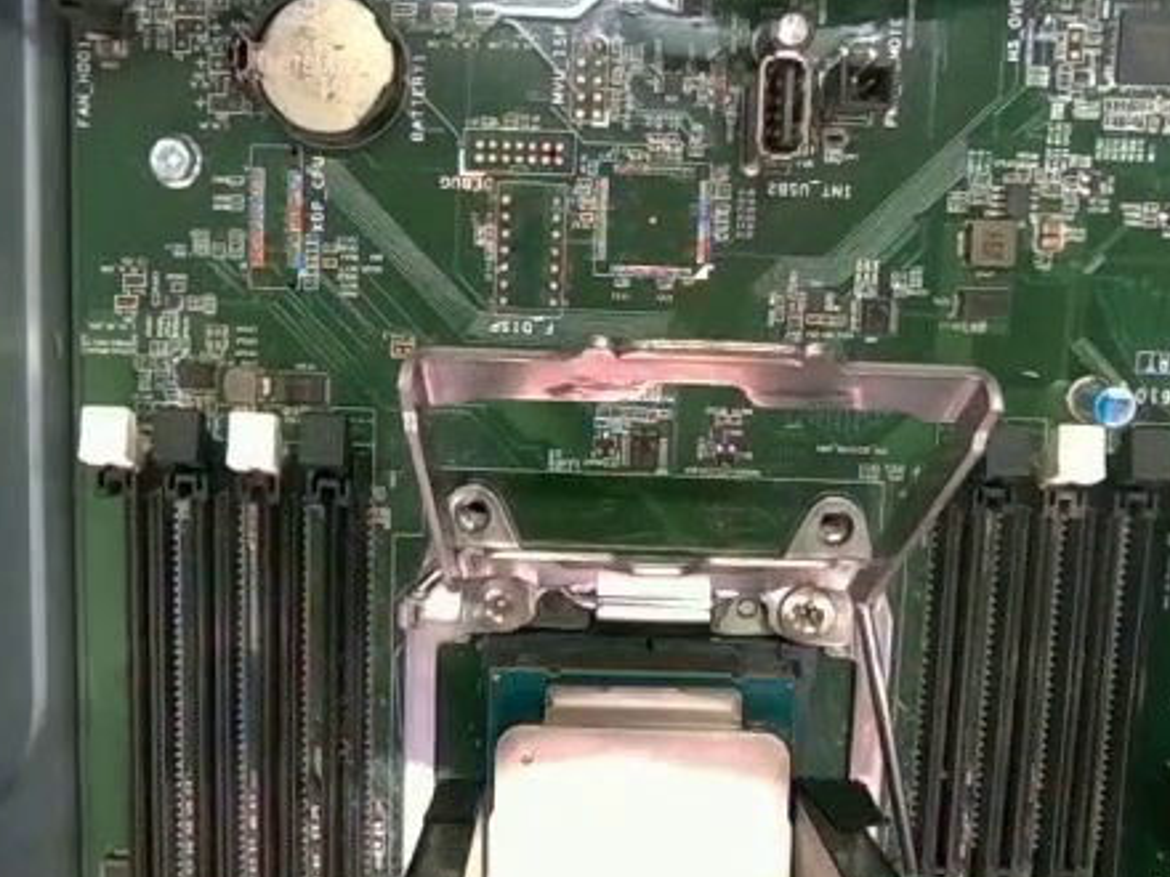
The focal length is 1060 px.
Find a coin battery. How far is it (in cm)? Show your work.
Position in the image: (331, 57)
Edge pixels: (274, 12), (376, 114)
Span in the image = √((376 − 274)² + (114 − 12)²) = 144 px
True span ≈ 2.1 cm
Depth = focal length × true span / span in the image = 1060 × 2.1 / 144 = 15.5 cm
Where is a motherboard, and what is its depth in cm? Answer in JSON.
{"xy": [533, 213], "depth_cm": 16.2}
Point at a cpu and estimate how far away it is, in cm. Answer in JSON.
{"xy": [639, 867], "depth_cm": 15.1}
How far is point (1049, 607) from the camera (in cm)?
16.5
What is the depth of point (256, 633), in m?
0.166
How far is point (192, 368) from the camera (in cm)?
16.3
